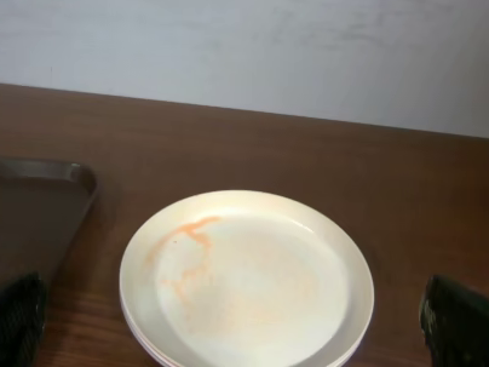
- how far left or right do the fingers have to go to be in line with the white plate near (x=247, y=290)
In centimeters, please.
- Probably 1.1 cm right.
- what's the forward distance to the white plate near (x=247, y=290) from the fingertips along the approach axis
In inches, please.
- Still 6.2 in.
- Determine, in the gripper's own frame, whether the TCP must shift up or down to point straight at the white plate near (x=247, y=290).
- It's down.
